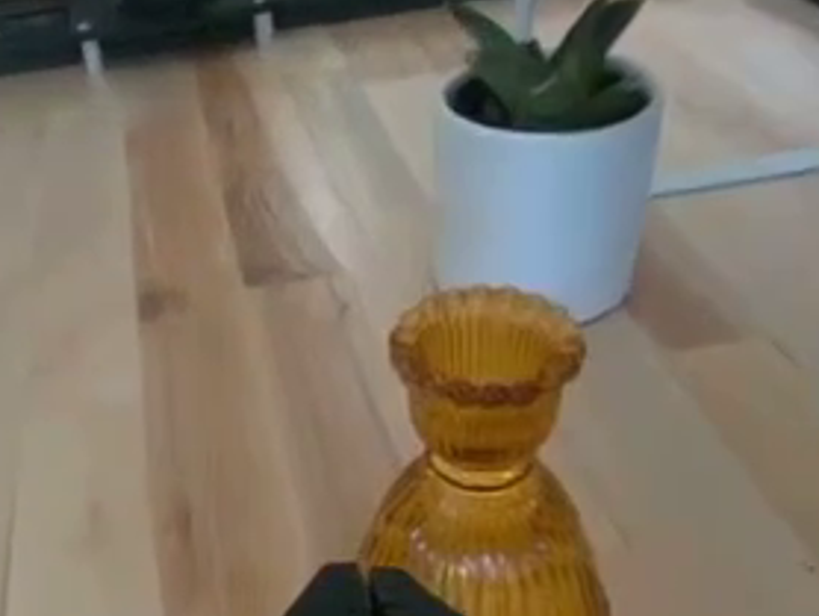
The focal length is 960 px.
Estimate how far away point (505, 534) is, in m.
0.209
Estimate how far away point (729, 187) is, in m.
0.401
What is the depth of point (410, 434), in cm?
30.6
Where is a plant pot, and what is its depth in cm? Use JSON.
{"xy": [540, 190], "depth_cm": 30.4}
